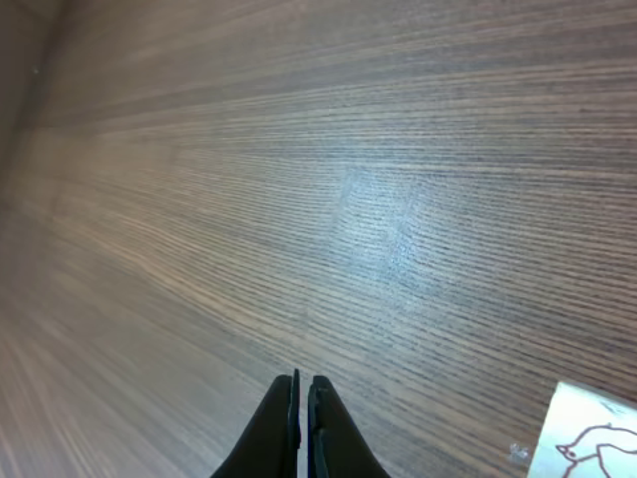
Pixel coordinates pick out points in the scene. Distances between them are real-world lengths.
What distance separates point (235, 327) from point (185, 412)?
6.0cm

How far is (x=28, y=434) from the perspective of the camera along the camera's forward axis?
0.36 m

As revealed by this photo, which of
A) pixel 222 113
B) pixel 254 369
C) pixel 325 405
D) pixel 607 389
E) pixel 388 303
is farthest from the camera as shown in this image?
pixel 222 113

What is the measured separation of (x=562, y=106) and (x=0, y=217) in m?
0.65

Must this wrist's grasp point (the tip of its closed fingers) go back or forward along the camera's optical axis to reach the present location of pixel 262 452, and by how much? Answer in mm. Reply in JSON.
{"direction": "back", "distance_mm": 34}

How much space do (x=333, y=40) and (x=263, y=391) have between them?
0.20 metres

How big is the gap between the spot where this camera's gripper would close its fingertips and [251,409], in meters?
0.14

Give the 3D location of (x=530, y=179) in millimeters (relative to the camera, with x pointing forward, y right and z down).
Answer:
(165, 80, -22)

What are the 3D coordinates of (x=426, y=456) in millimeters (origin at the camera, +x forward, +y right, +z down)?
(162, 40, 81)

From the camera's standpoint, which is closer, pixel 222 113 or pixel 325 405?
pixel 325 405

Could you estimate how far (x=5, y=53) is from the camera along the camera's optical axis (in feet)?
1.94

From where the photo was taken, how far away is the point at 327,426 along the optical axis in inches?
2.68

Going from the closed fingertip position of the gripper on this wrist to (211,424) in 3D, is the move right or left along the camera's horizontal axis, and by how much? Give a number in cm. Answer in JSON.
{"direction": "left", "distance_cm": 5.5}

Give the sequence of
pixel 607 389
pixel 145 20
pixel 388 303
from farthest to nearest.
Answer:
pixel 145 20 > pixel 388 303 > pixel 607 389

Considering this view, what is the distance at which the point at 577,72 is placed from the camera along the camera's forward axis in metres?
0.16

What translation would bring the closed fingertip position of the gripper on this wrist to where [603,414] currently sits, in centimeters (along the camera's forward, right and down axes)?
(1.5, 7.5, 1.0)

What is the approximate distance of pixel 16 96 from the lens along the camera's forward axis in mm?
609

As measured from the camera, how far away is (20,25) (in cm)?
59.6

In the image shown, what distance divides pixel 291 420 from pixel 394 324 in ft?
0.38

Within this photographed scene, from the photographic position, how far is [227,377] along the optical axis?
9.16 inches

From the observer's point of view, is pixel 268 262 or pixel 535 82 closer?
pixel 535 82

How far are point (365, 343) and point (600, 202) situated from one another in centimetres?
10.3

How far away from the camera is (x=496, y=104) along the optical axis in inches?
7.09

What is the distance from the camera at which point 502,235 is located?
6.53 inches

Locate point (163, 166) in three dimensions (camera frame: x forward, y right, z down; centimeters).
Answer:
(33.0, -12.0, -5.6)

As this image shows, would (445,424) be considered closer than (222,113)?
Yes

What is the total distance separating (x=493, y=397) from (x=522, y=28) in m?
0.15
